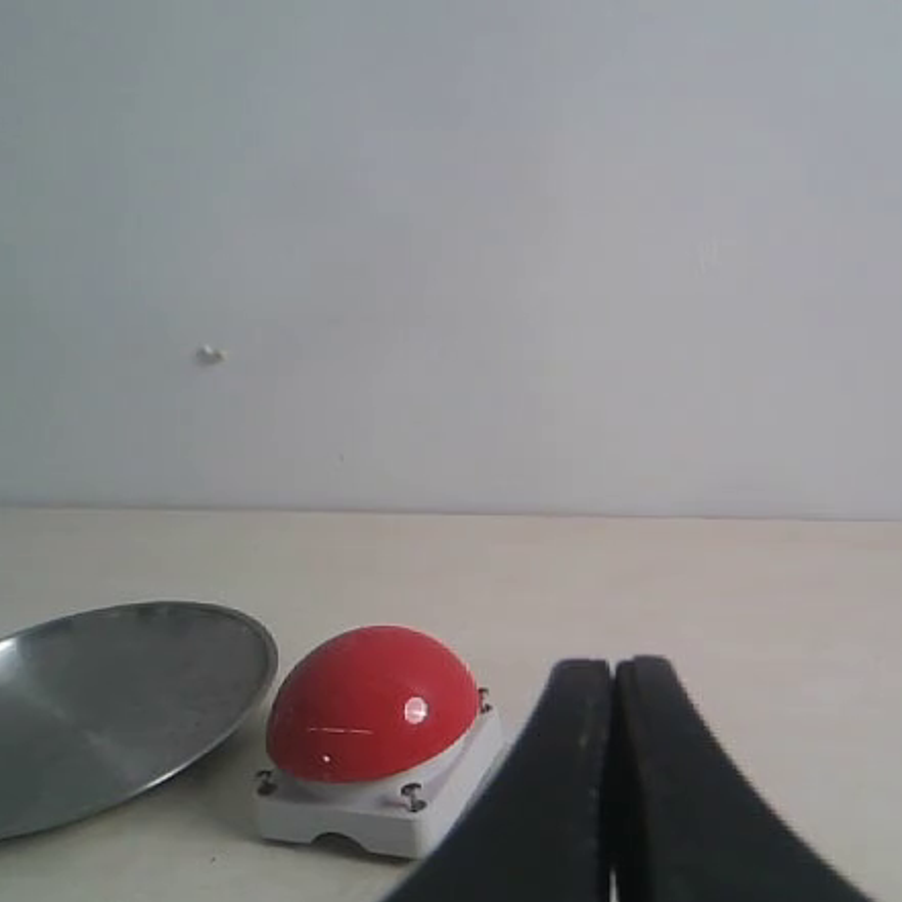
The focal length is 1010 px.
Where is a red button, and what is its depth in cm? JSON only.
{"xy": [375, 700], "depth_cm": 42.2}
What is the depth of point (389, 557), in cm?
69.2
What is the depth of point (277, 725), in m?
0.43
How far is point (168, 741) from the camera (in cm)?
50.4
